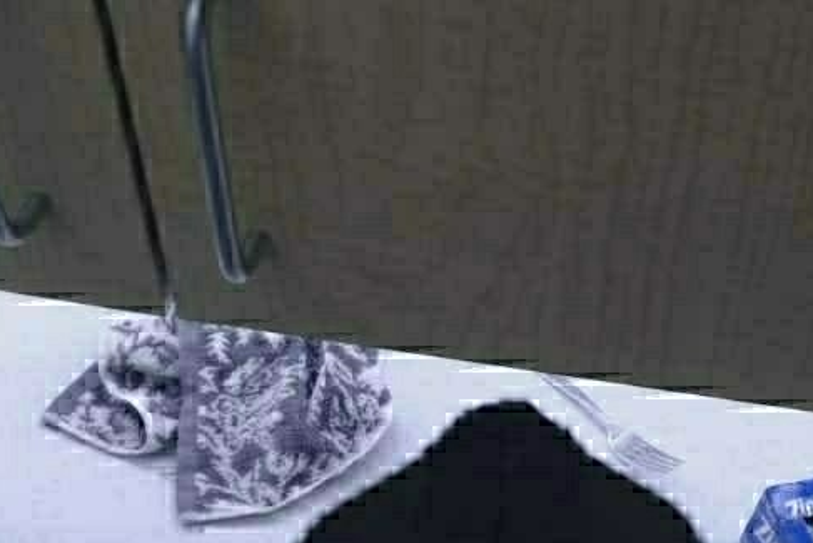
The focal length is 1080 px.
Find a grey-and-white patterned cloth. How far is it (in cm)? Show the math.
Location: (267, 415)
Edge pixels: (54, 401), (369, 448)
Size in the image = √((369 − 54)² + (448 − 401)²) = 318 px
True size ≈ 22.1 cm
Distance from the camera = focal length × true size ÷ size in the image = 1080 × 22.1 ÷ 318 = 75.1 cm
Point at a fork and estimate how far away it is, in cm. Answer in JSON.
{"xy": [630, 448], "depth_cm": 74.9}
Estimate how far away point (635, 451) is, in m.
0.747
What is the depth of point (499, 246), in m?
0.345
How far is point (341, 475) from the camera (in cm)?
71.3
